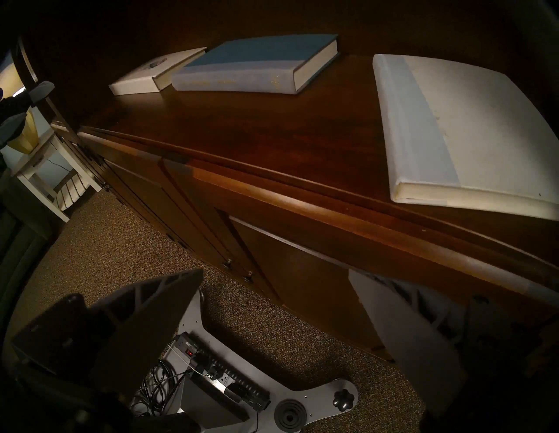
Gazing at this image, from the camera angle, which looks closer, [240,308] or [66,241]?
[240,308]

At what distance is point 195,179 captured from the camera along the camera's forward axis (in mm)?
221

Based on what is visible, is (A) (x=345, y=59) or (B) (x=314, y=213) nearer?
(B) (x=314, y=213)

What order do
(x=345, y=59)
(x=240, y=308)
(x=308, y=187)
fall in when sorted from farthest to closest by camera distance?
(x=240, y=308) > (x=345, y=59) > (x=308, y=187)

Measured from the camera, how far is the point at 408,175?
0.119 metres

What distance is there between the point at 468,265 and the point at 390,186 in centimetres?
7.0

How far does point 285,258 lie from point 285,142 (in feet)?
0.488

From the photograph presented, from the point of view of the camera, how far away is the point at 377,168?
0.155 m

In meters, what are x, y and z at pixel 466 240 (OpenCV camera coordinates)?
(0.120, 0.016, 0.116)

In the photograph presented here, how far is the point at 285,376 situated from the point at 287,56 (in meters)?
0.891

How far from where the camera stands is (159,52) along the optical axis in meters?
0.504

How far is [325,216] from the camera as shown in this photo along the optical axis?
15.5 cm

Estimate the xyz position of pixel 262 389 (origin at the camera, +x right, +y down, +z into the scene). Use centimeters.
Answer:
(-4.3, 54.9, 59.8)

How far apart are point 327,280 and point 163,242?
3.633 ft

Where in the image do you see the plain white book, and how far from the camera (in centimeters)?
[471, 121], 13.7 centimeters

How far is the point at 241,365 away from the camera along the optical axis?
0.657 meters

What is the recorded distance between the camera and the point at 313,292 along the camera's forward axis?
0.344 meters

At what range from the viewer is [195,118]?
0.869 feet
